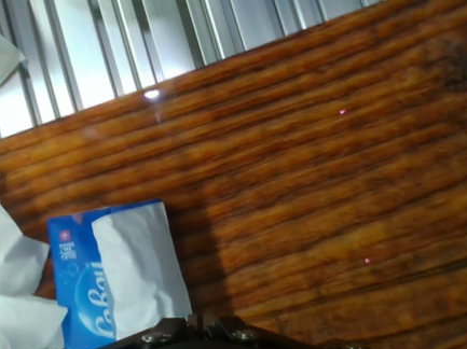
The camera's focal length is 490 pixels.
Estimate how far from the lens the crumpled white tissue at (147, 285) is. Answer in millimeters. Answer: approximately 371 mm
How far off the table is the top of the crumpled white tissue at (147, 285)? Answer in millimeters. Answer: approximately 69 mm
